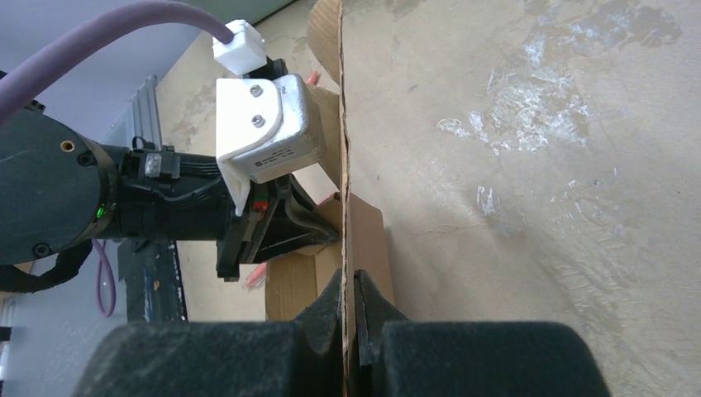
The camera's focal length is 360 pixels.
[request] Depth reading at the spot at (126, 85)?
[reply] about 73.0 cm
[request] Need to know the nearer one: the spot at (617, 304) or the spot at (143, 47).
[reply] the spot at (617, 304)
[request] Which of the spot at (630, 289) and the spot at (493, 204) is the camera farther from?
[reply] the spot at (493, 204)
[request] Compute the depth of the spot at (597, 356) in camera coordinates.
[reply] about 21.0 cm
[request] What's the camera's distance to the spot at (509, 138)?
[reply] about 28.1 cm
[request] Could you tell me how far apart the spot at (630, 289) and the spot at (617, 304) really are?
[reply] about 1.1 cm
